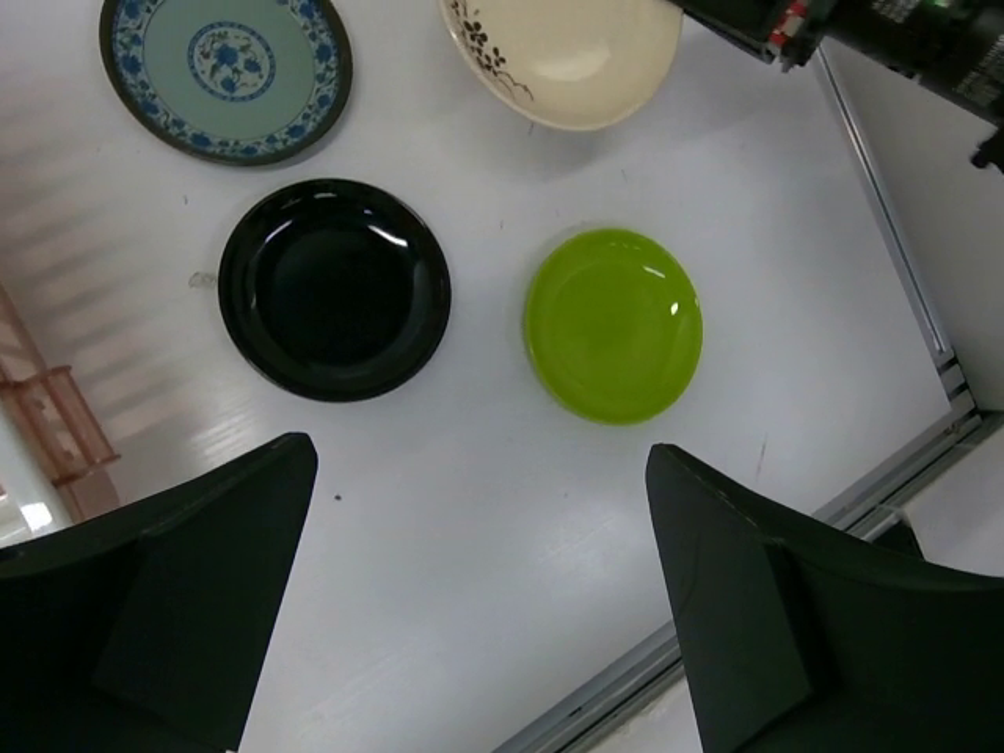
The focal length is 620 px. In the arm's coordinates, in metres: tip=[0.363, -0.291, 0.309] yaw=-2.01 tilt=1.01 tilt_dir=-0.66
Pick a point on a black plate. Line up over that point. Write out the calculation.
Black plate: pixel (334, 289)
Where the gripper would land: (357, 440)
Gap right in the picture ≈ -0.019 m
Gap up in the picture ≈ 0.103 m
Picture right, in the arm's axes = (cos(yaw), sin(yaw)) = (cos(-2.01), sin(-2.01)) = (-0.425, -0.905)
Picture up, in the arm's axes = (-sin(yaw), cos(yaw)) = (0.905, -0.425)
Move = gap right · picture right + gap up · picture up = -0.019 · (-0.425, -0.905) + 0.103 · (0.905, -0.425) = (0.101, -0.027) m
Goal = tip + move = (0.363, -0.291) + (0.101, -0.027) = (0.464, -0.318) m
Distance to move = √(0.101² + (-0.027)²) = 0.105 m
Lined up to begin with (within 0.02 m)? 0.105 ≥ 0.02, so no
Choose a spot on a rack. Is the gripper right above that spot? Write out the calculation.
Rack: pixel (55, 432)
Where the gripper would land: (357, 440)
Gap right in the picture ≈ -0.135 m
Gap up in the picture ≈ 0.004 m
Picture right, in the arm's axes = (cos(yaw), sin(yaw)) = (cos(-2.01), sin(-2.01)) = (-0.425, -0.905)
Picture up, in the arm's axes = (-sin(yaw), cos(yaw)) = (0.905, -0.425)
Move = gap right · picture right + gap up · picture up = -0.135 · (-0.425, -0.905) + 0.004 · (0.905, -0.425) = (0.061, 0.120) m
Goal = tip + move = (0.363, -0.291) + (0.061, 0.120) = (0.424, -0.171) m
Distance to move = √(0.061² + 0.120²) = 0.135 m
Lined up (within 0.02 m)? 0.135 ≥ 0.02, so no
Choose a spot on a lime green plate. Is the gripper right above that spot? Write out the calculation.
Lime green plate: pixel (612, 325)
Where the gripper would land: (357, 440)
Gap right in the picture ≈ 0.192 m
Gap up in the picture ≈ 0.090 m
Picture right, in the arm's axes = (cos(yaw), sin(yaw)) = (cos(-2.01), sin(-2.01)) = (-0.425, -0.905)
Picture up, in the arm's axes = (-sin(yaw), cos(yaw)) = (0.905, -0.425)
Move = gap right · picture right + gap up · picture up = 0.192 · (-0.425, -0.905) + 0.090 · (0.905, -0.425) = (0.000, -0.212) m
Goal = tip + move = (0.363, -0.291) + (0.000, -0.212) = (0.363, -0.503) m
Distance to move = √(0.000² + (-0.212)²) = 0.212 m
Lined up (within 0.02 m)? 0.212 ≥ 0.02, so no
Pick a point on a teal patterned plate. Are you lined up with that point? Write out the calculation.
Teal patterned plate: pixel (226, 71)
Where the gripper would land: (357, 440)
Gap right in the picture ≈ -0.093 m
Gap up in the picture ≈ 0.245 m
Picture right, in the arm's axes = (cos(yaw), sin(yaw)) = (cos(-2.01), sin(-2.01)) = (-0.425, -0.905)
Picture up, in the arm's axes = (-sin(yaw), cos(yaw)) = (0.905, -0.425)
Move = gap right · picture right + gap up · picture up = -0.093 · (-0.425, -0.905) + 0.245 · (0.905, -0.425) = (0.261, -0.020) m
Goal = tip + move = (0.363, -0.291) + (0.261, -0.020) = (0.624, -0.311) m
Distance to move = √(0.261² + (-0.020)²) = 0.262 m
Lined up (within 0.02 m)? 0.262 ≥ 0.02, so no
